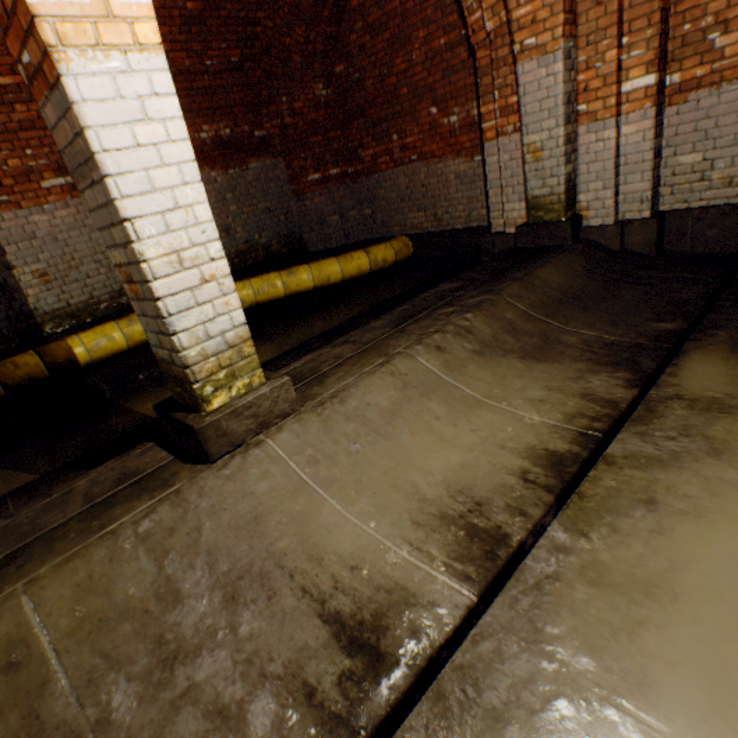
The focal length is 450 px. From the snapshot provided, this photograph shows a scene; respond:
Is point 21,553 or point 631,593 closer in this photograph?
point 631,593

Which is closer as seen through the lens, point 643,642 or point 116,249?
point 643,642

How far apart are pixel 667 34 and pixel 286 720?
6.08m

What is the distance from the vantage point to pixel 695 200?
4.87 m

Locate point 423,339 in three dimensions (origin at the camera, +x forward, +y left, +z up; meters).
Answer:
(3.37, -0.39, 0.21)

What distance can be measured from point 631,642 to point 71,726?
1.96m

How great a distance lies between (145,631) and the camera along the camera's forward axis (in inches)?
65.7

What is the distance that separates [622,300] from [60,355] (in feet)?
19.6

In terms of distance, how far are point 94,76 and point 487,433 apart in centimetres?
255

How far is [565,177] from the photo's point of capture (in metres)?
5.02

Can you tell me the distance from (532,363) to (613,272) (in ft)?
6.60

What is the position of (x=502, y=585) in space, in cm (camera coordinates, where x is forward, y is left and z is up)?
(187, -56, -91)

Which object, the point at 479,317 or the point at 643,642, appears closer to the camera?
the point at 643,642

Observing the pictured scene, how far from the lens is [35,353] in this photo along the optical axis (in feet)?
16.3

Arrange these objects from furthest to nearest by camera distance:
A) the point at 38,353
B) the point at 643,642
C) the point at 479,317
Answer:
the point at 38,353
the point at 479,317
the point at 643,642

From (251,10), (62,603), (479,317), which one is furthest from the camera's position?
(251,10)

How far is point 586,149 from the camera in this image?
4.92m

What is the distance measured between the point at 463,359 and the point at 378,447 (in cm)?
109

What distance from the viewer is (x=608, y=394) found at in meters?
2.84

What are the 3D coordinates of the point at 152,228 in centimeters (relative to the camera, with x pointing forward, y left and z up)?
(207, 102, 66)

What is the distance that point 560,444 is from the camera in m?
2.48

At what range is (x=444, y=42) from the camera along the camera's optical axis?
6.17 m

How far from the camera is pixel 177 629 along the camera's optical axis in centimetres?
169
